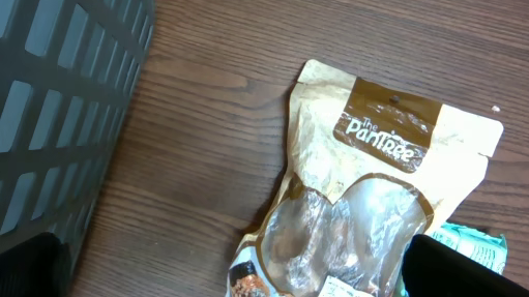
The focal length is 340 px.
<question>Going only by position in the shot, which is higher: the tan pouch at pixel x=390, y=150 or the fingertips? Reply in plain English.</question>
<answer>In the shot, the tan pouch at pixel x=390, y=150 appears higher than the fingertips.</answer>
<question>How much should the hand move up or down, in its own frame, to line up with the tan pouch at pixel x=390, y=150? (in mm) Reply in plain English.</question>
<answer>Shift 59 mm down.</answer>
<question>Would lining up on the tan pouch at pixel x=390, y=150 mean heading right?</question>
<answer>yes</answer>
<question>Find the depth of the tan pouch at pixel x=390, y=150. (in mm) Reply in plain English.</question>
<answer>Maybe 275 mm.</answer>
